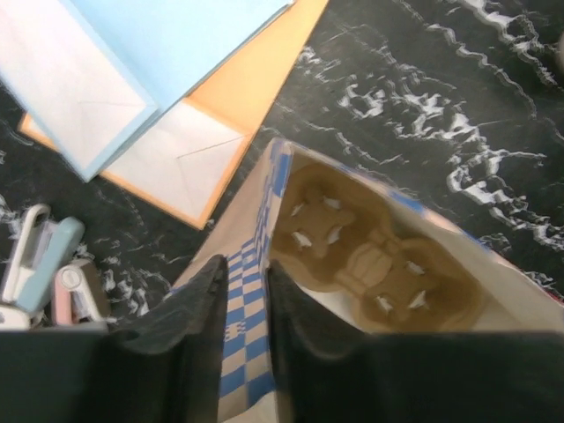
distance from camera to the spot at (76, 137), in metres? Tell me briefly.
The depth is 0.346 meters.

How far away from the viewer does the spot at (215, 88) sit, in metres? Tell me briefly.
The spot at (215, 88) sits about 0.361 meters away.

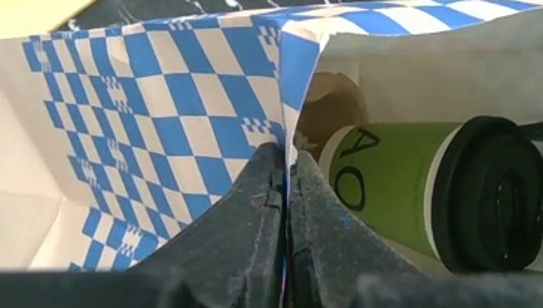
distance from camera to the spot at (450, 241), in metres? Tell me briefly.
The depth is 0.331 meters.

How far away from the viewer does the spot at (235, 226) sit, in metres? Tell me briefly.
The spot at (235, 226) sits about 0.096 meters away.

